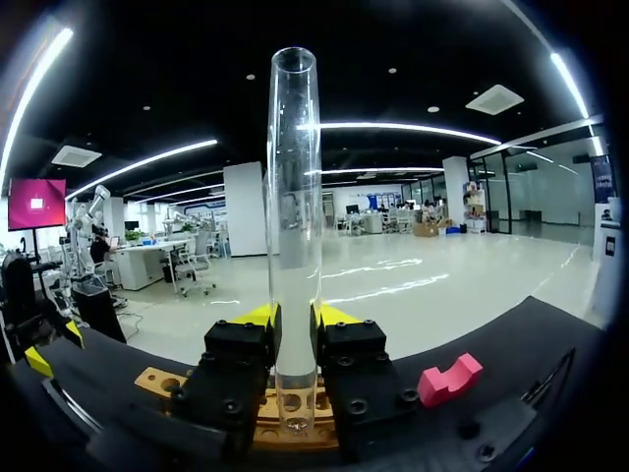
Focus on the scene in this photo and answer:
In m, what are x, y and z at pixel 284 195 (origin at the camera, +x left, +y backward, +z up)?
(0.007, -0.081, 0.013)

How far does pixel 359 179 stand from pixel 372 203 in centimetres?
76.8

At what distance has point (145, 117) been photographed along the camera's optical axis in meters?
2.063

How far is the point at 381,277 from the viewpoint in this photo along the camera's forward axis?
2.789 metres

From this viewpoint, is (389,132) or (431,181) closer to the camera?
(389,132)

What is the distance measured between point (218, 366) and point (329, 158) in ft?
17.801

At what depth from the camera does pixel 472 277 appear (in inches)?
83.14

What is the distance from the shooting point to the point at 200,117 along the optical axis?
2.576m

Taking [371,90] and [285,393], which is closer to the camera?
[285,393]

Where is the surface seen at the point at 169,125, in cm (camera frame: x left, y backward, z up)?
(209.1, -248.9, 164.2)

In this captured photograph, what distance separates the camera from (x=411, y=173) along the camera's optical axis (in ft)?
17.830

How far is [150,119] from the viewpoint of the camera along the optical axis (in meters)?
2.159

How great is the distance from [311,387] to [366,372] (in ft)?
0.139

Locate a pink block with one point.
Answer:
[451,380]

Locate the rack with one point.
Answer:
[158,378]

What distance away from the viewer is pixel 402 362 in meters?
0.245

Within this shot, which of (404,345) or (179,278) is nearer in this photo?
(404,345)

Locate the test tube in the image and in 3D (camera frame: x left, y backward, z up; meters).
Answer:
(293,226), at (0.003, -0.081, 0.001)

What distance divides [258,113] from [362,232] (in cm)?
423.9

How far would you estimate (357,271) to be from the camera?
10.392 ft
